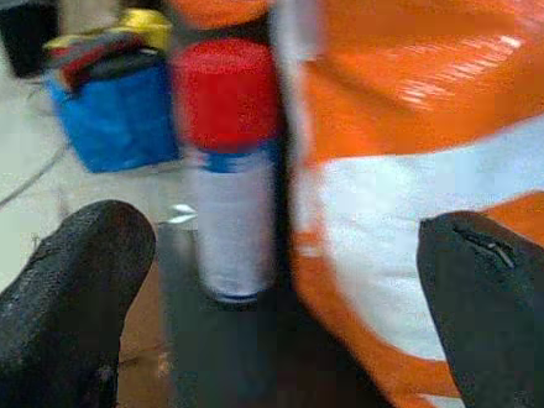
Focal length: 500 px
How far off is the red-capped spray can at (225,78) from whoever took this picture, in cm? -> 30.2
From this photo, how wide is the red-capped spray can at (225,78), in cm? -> 6.2
